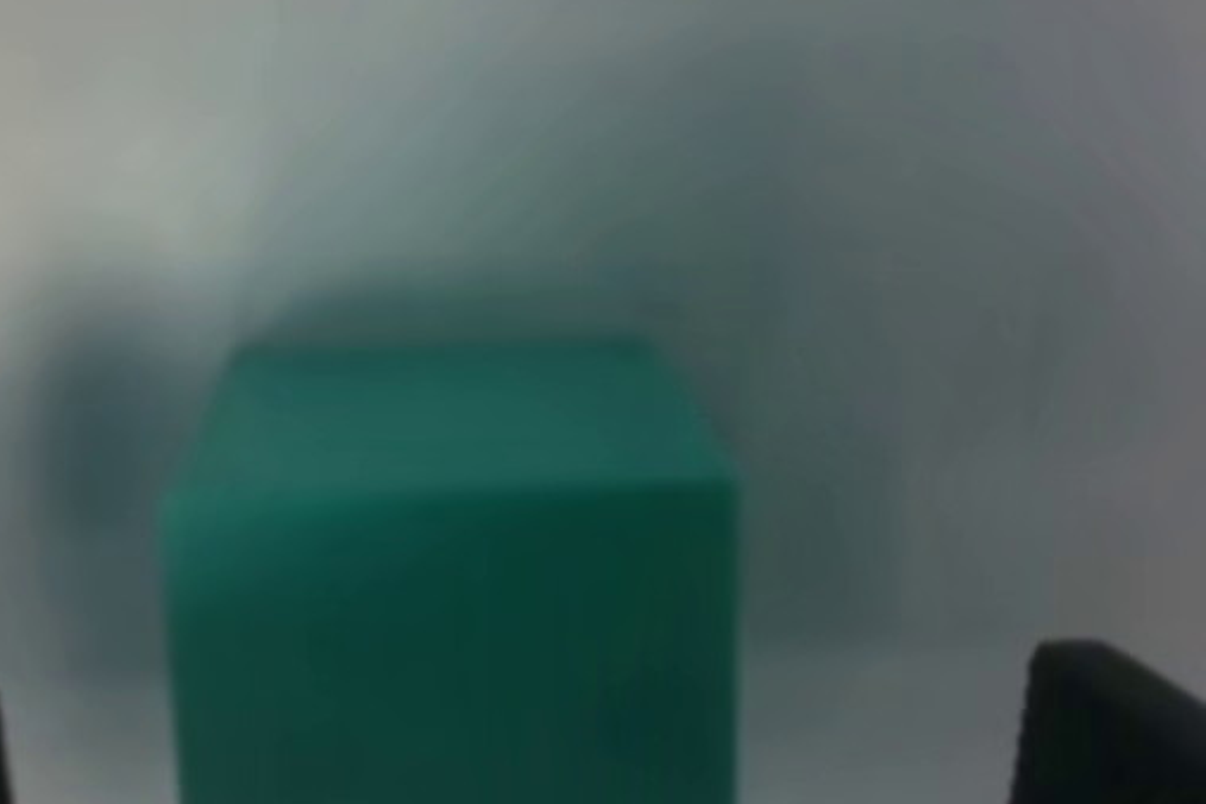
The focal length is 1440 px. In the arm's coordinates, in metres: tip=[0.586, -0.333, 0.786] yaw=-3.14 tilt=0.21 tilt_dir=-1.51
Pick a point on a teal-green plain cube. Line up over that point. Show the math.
Teal-green plain cube: pixel (453, 557)
Where the gripper would land: (479, 728)
Offset right in the image ≈ -0.002 m
Offset up in the image ≈ 0.019 m
Image right, in the arm's axes = (cos(yaw), sin(yaw)) = (cos(-3.14), sin(-3.14)) = (-1.000, -0.002)
Image up, in the arm's axes = (-sin(yaw), cos(yaw)) = (0.002, -1.000)
Move = offset right × image right + offset up × image up = -0.002 × (-1.000, -0.002) + 0.019 × (0.002, -1.000) = (0.002, -0.019) m
Goal = tip + move = (0.586, -0.333) + (0.002, -0.019) = (0.588, -0.352) m
Length of the move = √(0.002² + (-0.019)²) = 0.019 m
Lined up before the move (within 0.02 m)? 0.019 < 0.02, so yes
